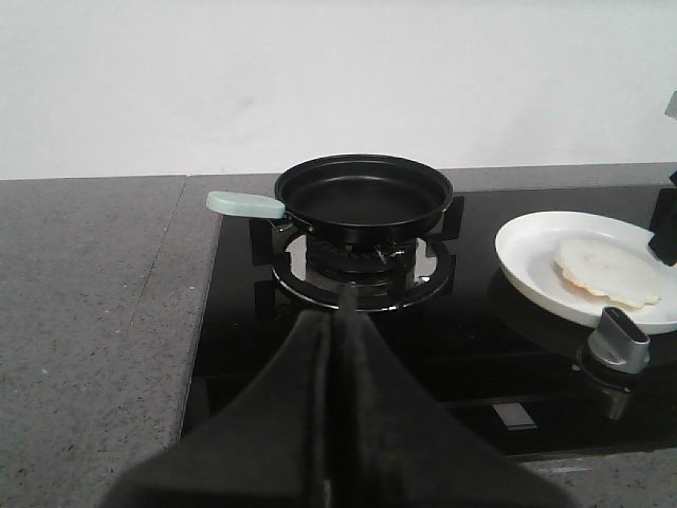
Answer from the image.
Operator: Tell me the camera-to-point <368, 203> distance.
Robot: around 52.6 cm
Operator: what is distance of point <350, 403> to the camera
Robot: around 9.0 cm
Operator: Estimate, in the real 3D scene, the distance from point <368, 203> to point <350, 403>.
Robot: around 44.1 cm
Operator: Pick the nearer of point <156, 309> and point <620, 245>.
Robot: point <156, 309>
